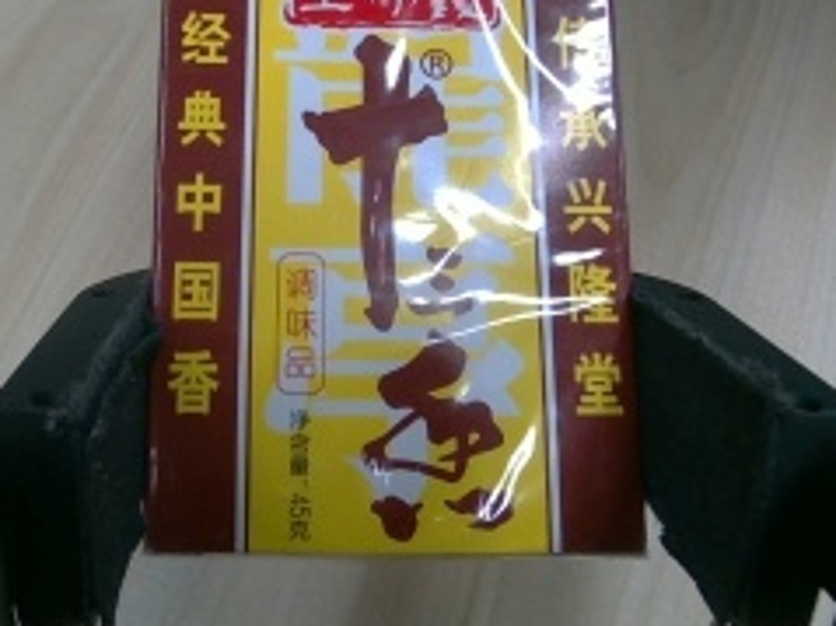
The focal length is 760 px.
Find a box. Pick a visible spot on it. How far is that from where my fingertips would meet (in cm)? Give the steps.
Where the fingertips would meet: pixel (383, 327), depth ≈ 11.4 cm
Box: pixel (393, 389), depth ≈ 8.0 cm
Ahead = object depth - fingertip depth = 8.0 - 11.4 = -3.4 cm
Right of the fingertips ≈ -0.2 cm
Down from the fingertips ≈ 0.4 cm
Total distance = sqrt(ahead^2 + right^2 + down^2) = sqrt((-3.4)^2 + (-0.2)^2 + 0.4^2) = 3.4 cm
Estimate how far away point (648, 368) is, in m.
0.08
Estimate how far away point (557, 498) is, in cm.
7.8
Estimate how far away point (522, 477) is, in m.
0.08
